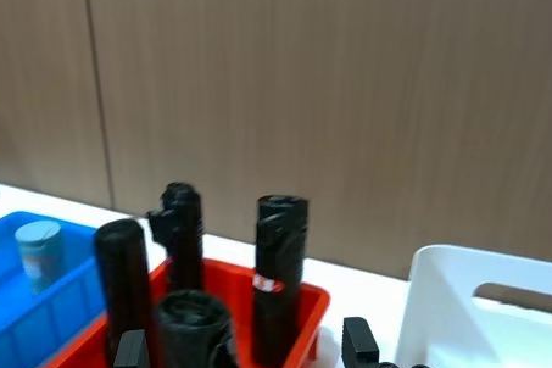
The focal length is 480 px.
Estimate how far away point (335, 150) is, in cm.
57.0
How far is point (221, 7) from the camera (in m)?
0.568
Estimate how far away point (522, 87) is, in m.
0.458
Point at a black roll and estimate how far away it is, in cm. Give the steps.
Pixel: (280, 229)
Endpoints: (254, 281), (300, 285)
Span in the image = √((300 − 254)² + (285 − 281)²) = 46 px
Real span ≈ 4.1 cm
Depth = focal length × real span / span in the image = 480 × 4.1 / 46 = 42.8 cm
